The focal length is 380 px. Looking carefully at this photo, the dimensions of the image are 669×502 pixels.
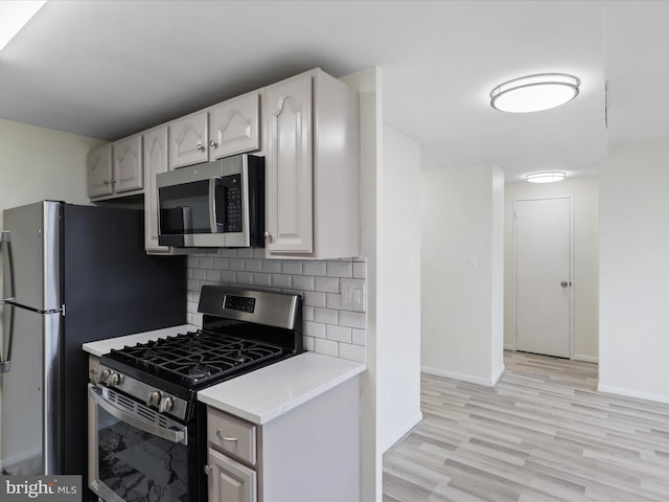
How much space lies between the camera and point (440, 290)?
4168 millimetres

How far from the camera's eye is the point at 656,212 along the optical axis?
11.0 feet

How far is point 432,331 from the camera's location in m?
4.24

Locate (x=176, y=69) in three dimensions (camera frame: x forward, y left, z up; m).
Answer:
(1.79, 0.76, 0.87)

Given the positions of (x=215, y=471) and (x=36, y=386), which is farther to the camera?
(x=36, y=386)

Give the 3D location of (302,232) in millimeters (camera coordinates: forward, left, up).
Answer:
(1612, 137, 79)

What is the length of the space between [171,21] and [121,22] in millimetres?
189

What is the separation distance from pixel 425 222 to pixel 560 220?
2035 millimetres

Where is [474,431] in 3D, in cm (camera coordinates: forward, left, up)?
(296, -110, -142)

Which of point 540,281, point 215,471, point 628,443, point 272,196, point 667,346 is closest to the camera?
point 215,471

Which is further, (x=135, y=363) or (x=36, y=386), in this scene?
(x=36, y=386)

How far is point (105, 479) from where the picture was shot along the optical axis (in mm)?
1912

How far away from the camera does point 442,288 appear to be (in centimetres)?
415

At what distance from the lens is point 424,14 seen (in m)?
1.35

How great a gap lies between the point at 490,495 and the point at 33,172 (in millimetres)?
3566

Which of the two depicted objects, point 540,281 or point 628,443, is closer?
point 628,443

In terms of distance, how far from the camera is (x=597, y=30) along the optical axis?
147 centimetres

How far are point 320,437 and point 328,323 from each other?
546 mm

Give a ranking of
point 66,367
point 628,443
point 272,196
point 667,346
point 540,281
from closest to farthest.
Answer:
point 272,196 → point 66,367 → point 628,443 → point 667,346 → point 540,281

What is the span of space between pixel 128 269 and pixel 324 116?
158cm

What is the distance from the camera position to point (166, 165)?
2193 millimetres

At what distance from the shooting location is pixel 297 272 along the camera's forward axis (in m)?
2.07

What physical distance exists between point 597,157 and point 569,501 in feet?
10.0
